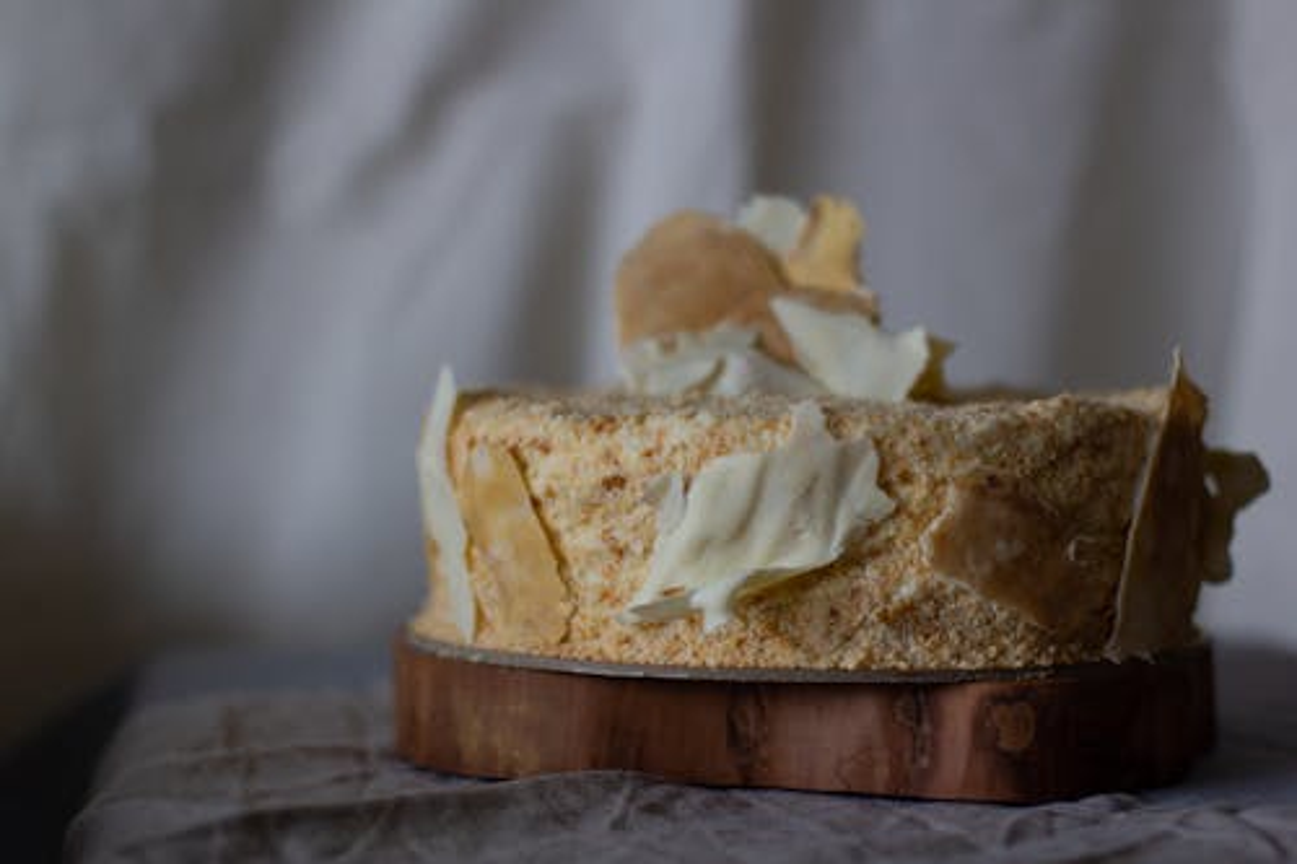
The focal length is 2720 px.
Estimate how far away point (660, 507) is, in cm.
67.5
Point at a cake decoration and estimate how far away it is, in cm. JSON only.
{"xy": [444, 520], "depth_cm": 72.6}
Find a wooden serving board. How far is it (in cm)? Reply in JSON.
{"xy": [808, 722], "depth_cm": 67.4}
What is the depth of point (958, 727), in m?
0.669
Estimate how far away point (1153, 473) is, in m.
0.685
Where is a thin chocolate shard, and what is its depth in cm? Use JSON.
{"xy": [1166, 533], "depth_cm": 69.4}
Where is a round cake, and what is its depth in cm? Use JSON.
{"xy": [815, 489], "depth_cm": 66.2}
